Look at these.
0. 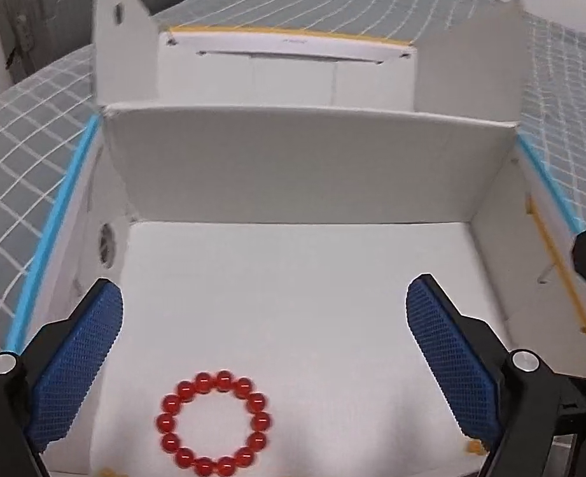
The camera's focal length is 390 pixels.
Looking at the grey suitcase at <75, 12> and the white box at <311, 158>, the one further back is the grey suitcase.
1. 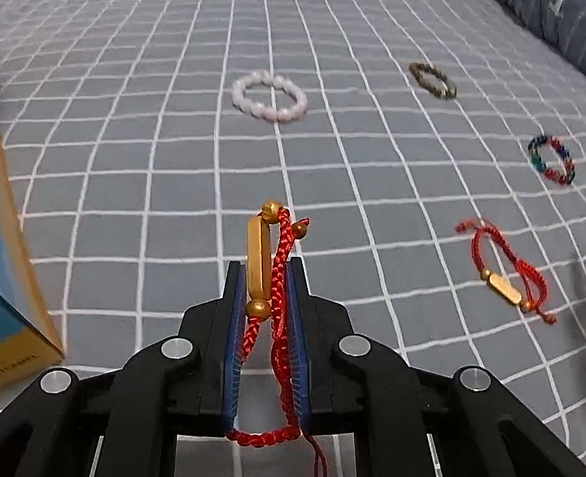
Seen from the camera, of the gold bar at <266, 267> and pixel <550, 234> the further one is pixel <550, 234>.
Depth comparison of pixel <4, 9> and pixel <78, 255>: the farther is pixel <4, 9>.
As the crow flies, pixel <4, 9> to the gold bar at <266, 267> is 73 cm.
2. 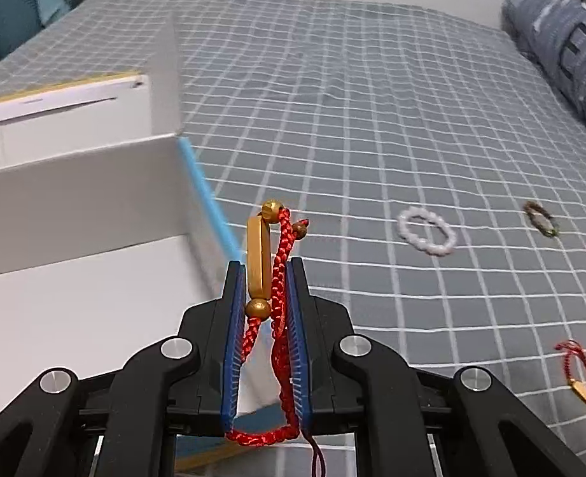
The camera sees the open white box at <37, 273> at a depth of 32 cm.
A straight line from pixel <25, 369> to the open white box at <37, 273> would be 10 cm long.
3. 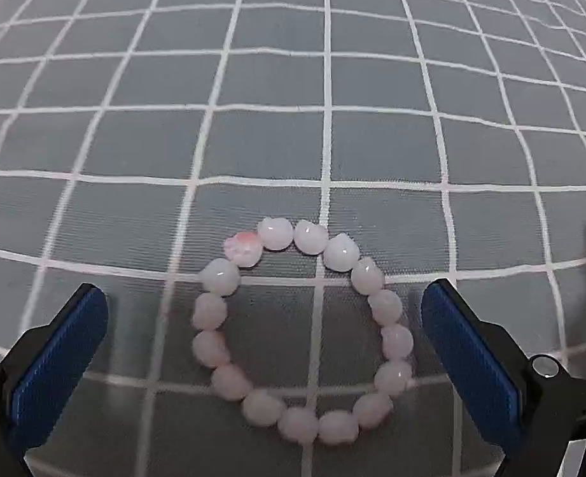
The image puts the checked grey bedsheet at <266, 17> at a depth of 18 cm.
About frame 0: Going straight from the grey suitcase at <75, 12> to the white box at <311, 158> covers 65 cm.
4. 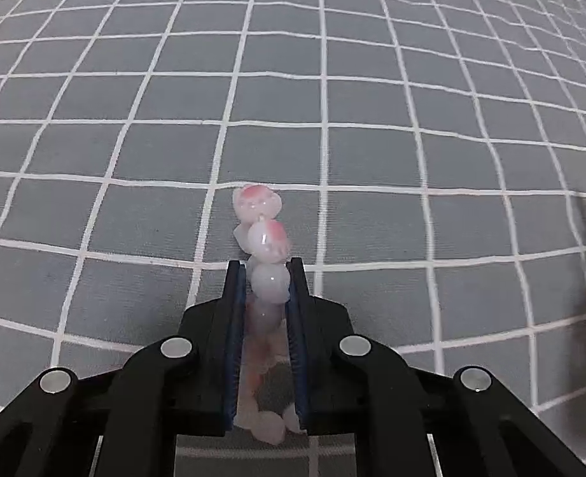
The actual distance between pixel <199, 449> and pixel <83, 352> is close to 6 cm.
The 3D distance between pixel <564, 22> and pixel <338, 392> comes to 43 cm.
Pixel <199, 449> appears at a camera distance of 12 cm.
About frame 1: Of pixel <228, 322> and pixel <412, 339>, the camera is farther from pixel <412, 339>.
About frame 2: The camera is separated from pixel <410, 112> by 67 cm.
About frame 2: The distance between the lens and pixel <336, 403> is 7 cm.
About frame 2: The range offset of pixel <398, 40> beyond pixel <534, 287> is 53 cm.
